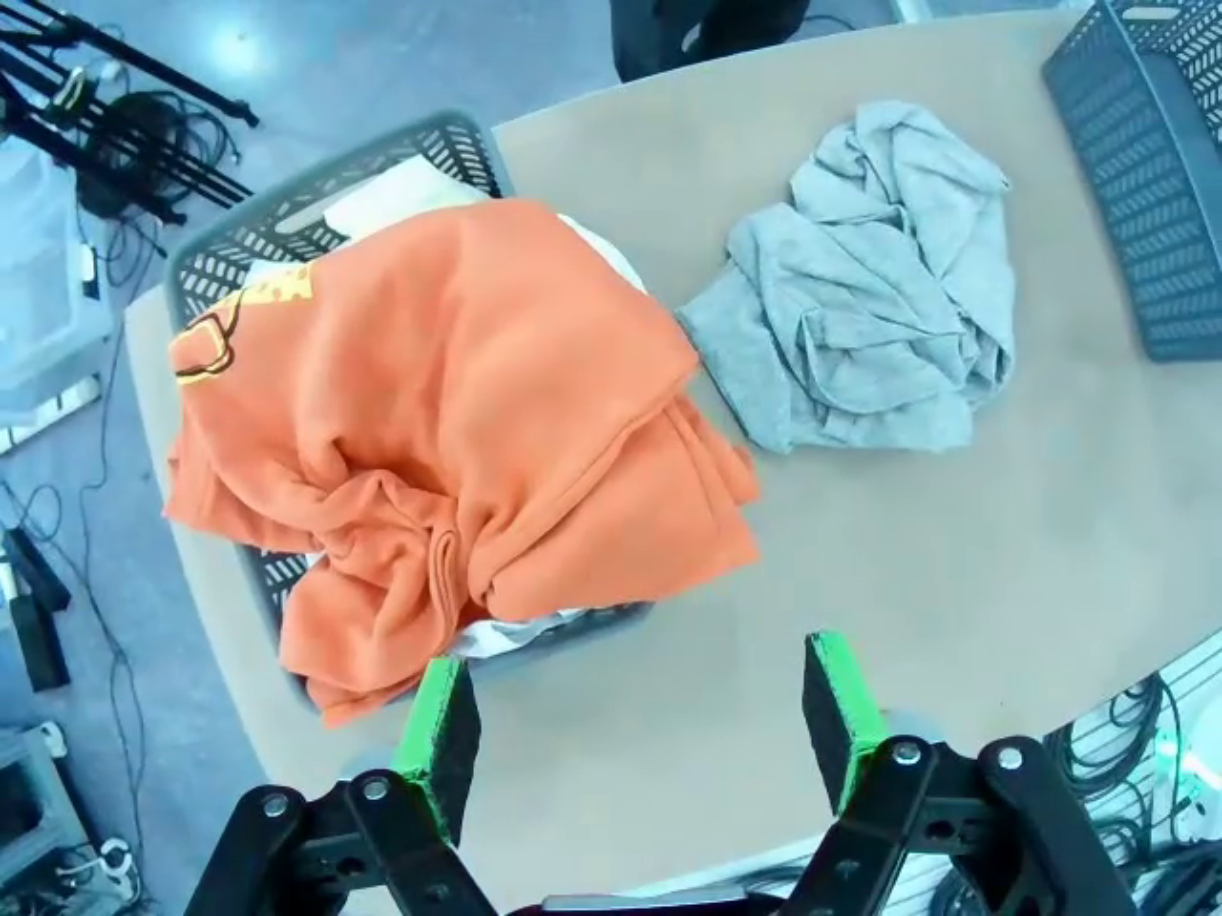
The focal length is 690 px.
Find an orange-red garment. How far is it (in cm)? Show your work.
Position in the image: (447, 409)
Edges: (354, 246), (514, 618)
Apparent size = √((514 − 354)² + (618 − 246)²) = 405 px
True size ≈ 18.8 cm
Depth = focal length × true size / apparent size = 690 × 18.8 / 405 = 32.0 cm
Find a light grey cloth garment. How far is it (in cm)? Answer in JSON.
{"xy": [854, 323], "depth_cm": 42.8}
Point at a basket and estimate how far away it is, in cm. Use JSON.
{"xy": [1135, 75], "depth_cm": 33.0}
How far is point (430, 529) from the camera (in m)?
0.353
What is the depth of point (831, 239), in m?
0.431
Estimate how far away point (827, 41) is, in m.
0.451
